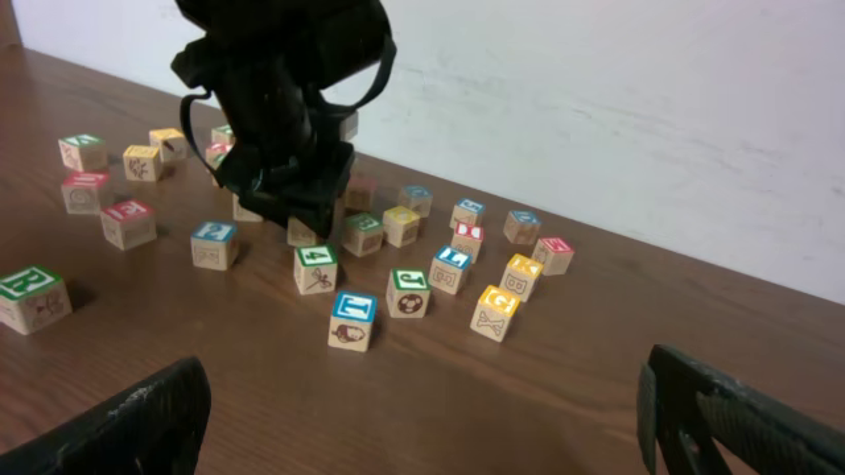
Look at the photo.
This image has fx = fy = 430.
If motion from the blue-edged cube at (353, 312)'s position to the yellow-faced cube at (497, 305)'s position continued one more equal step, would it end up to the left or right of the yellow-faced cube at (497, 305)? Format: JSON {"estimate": "right"}
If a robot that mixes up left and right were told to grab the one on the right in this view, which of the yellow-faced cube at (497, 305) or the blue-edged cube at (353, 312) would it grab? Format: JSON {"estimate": "the blue-edged cube"}
